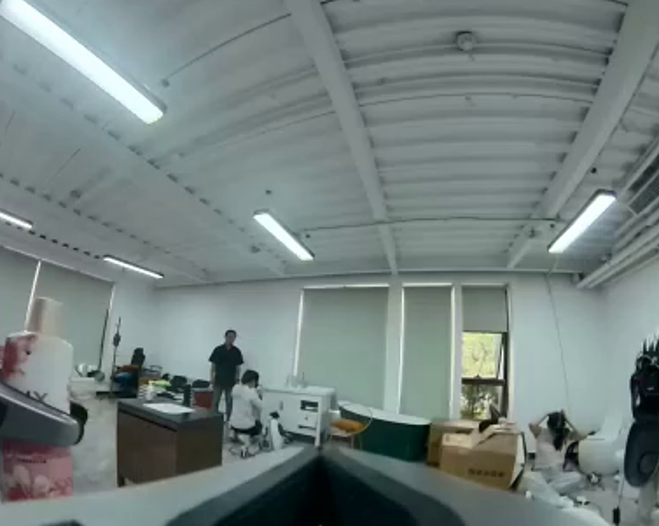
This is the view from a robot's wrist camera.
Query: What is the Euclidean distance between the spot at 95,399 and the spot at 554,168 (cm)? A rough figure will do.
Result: 761
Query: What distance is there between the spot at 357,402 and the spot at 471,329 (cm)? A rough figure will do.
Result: 221
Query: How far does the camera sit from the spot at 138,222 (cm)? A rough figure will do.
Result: 343
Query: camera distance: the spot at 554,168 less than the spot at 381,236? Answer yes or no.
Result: yes
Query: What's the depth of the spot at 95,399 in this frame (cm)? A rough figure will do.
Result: 368
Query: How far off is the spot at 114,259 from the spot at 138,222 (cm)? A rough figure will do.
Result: 96
